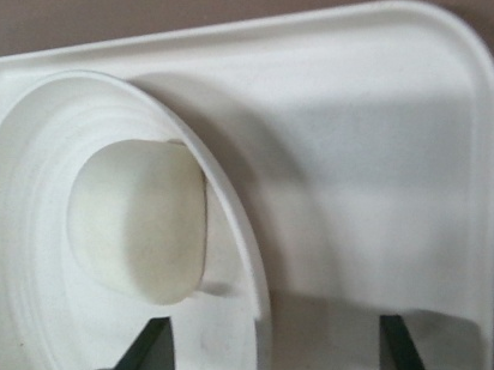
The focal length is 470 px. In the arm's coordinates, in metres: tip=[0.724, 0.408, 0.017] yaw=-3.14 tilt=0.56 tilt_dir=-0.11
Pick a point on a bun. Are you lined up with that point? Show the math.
Bun: pixel (142, 223)
Spot straight below the gripper: (295, 321)
Offset right in the picture ~ -0.028 m
Offset up in the picture ~ 0.042 m
Picture right, in the arm's axes = (cos(yaw), sin(yaw)) = (cos(-3.14), sin(-3.14)) = (-1.000, -0.002)
Picture up, in the arm's axes = (-sin(yaw), cos(yaw)) = (0.002, -1.000)
Move = offset right * picture right + offset up * picture up = -0.028 * (-1.000, -0.002) + 0.042 * (0.002, -1.000) = (0.028, -0.042) m
Target = tip + move = (0.724, 0.408) + (0.028, -0.042) = (0.752, 0.366) m
Length of the move = sqrt(0.028**2 + (-0.042)**2) = 0.050 m
Lined up (within 0.02 m)? 0.050 >= 0.02, so no
